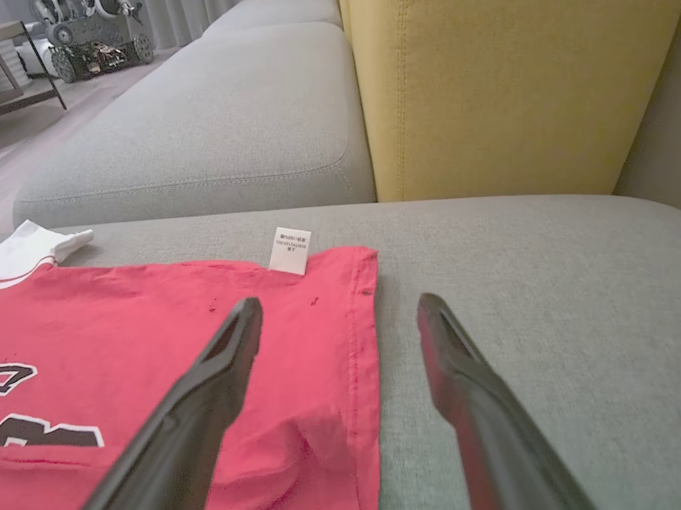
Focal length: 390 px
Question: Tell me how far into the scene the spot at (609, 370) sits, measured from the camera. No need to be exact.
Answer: Approximately 0.21 m

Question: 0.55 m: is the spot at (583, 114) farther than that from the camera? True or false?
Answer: False

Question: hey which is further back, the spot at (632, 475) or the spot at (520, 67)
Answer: The spot at (520, 67)

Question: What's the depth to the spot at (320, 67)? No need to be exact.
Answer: Approximately 0.88 m

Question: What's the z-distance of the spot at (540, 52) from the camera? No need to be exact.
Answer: Approximately 0.40 m

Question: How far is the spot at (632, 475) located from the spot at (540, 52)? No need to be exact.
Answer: Approximately 0.38 m

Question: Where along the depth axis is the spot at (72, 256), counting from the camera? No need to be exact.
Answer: Approximately 0.35 m

